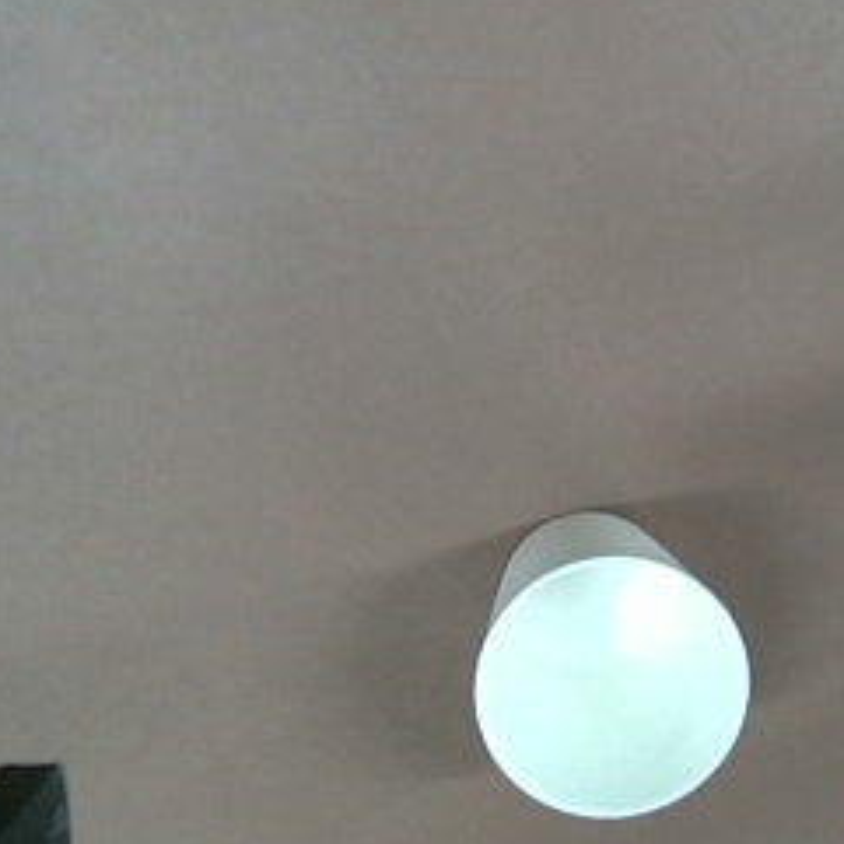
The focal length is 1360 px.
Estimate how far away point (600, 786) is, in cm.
37.9
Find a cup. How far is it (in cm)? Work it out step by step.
Pixel: (611, 684)
Endpoints: (546, 802), (670, 555)
Size in the image = √((670 − 546)² + (802 − 555)²) = 276 px
True size ≈ 7.8 cm
Distance from the camera = focal length × true size / size in the image = 1360 × 7.8 / 276 = 38.4 cm
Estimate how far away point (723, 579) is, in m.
0.460
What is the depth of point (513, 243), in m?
0.441
